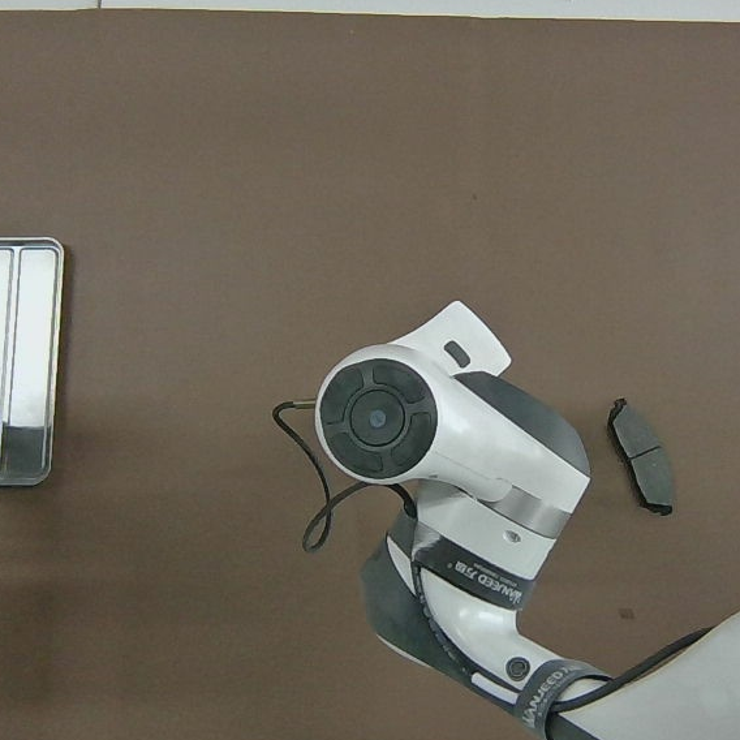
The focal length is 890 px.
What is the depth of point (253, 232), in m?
0.894
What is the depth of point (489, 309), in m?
0.887
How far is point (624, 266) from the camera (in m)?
0.895
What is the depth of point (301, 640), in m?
0.846
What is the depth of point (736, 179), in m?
0.905
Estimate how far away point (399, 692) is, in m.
0.838
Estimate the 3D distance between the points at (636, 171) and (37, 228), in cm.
60.4
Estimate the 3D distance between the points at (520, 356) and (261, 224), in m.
0.291
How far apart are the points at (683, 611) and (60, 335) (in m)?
0.658
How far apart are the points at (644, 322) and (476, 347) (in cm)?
28.0
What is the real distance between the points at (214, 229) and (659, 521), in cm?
52.5
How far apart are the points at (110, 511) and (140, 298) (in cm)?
20.9
